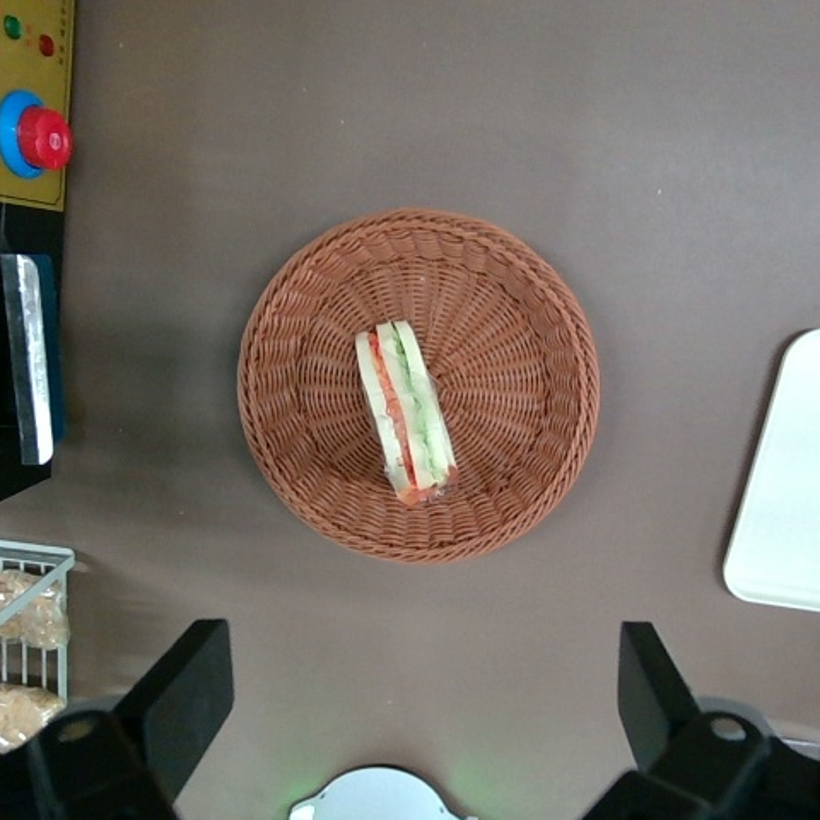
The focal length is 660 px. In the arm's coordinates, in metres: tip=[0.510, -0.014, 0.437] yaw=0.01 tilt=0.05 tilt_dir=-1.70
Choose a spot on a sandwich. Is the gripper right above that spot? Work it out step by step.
Sandwich: at (419, 462)
Where the gripper would land: (466, 373)
Gap right in the picture ≈ -0.032 m
Gap up in the picture ≈ -0.050 m
Picture right, in the arm's axes = (cos(yaw), sin(yaw)) = (cos(0.01), sin(0.01)) = (1.000, 0.010)
Picture up, in the arm's axes = (-sin(yaw), cos(yaw)) = (-0.010, 1.000)
Move = gap right * picture right + gap up * picture up = -0.032 * (1.000, 0.010) + (-0.050) * (-0.010, 1.000) = (-0.032, -0.050) m
New position = tip + move = (0.510, -0.014) + (-0.032, -0.050) = (0.478, -0.064) m
Distance to move = sqrt((-0.032)^2 + (-0.050)^2) = 0.059 m
Lined up (within 0.02 m)? 0.059 >= 0.02, so no
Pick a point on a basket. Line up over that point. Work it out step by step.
Basket: at (503, 332)
Where the gripper would land: (466, 373)
Gap right in the picture ≈ 0.032 m
Gap up in the picture ≈ 0.035 m
Picture right, in the arm's axes = (cos(yaw), sin(yaw)) = (cos(0.01), sin(0.01)) = (1.000, 0.010)
Picture up, in the arm's axes = (-sin(yaw), cos(yaw)) = (-0.010, 1.000)
Move = gap right * picture right + gap up * picture up = 0.032 * (1.000, 0.010) + 0.035 * (-0.010, 1.000) = (0.032, 0.035) m
New position = tip + move = (0.510, -0.014) + (0.032, 0.035) = (0.542, 0.021) m
Distance to move = sqrt(0.032^2 + 0.035^2) = 0.047 m
Lined up already (within 0.02 m)? 0.047 >= 0.02, so no
